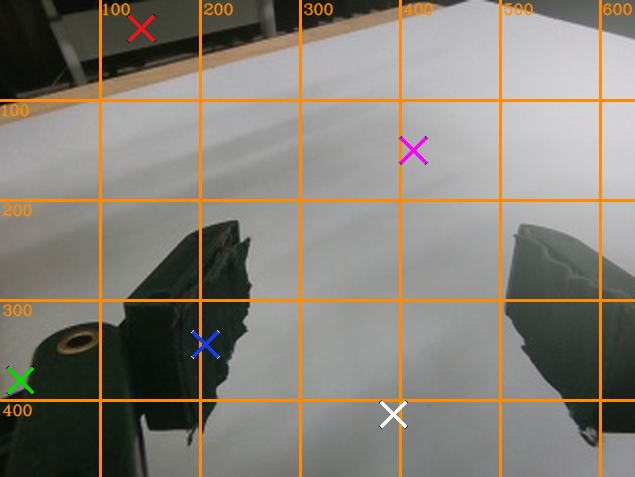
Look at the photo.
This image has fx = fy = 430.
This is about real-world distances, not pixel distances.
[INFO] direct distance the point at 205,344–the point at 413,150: 266 mm.
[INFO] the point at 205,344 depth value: 80 mm.
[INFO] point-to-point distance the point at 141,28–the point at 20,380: 1531 mm.
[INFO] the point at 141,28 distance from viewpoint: 1446 mm.
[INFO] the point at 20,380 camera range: 192 mm.
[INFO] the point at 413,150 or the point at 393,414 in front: The point at 393,414.
